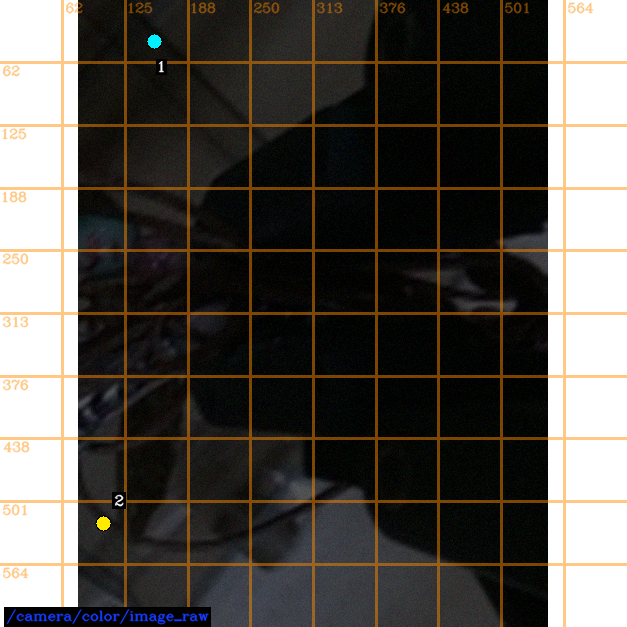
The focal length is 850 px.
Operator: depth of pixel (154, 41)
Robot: about 6.0 inches
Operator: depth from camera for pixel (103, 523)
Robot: about 5.7 inches
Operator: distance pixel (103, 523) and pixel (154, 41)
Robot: about 3.4 inches
